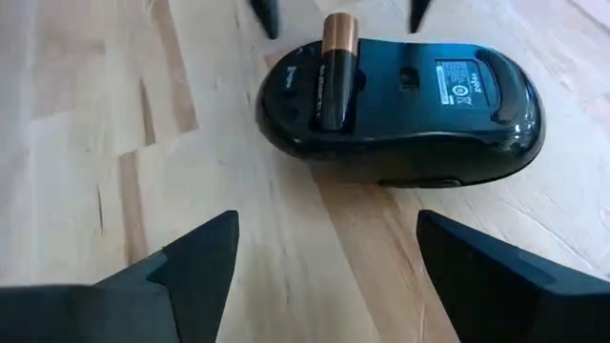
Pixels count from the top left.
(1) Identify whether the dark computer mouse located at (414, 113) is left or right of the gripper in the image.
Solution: Easy: right.
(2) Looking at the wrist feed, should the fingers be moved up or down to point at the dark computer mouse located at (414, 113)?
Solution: Up, as the camera sees it.
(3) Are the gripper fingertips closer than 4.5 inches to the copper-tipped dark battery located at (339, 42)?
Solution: yes
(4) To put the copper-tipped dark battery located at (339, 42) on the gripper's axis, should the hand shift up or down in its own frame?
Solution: Move the gripper up.
